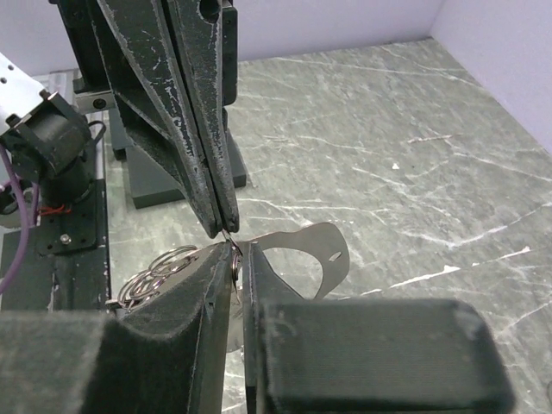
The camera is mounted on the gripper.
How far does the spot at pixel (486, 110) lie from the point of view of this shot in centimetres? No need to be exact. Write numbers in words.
Seventy centimetres.
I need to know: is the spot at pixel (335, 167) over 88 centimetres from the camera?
No.
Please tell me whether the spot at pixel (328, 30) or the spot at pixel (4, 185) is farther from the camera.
The spot at pixel (328, 30).
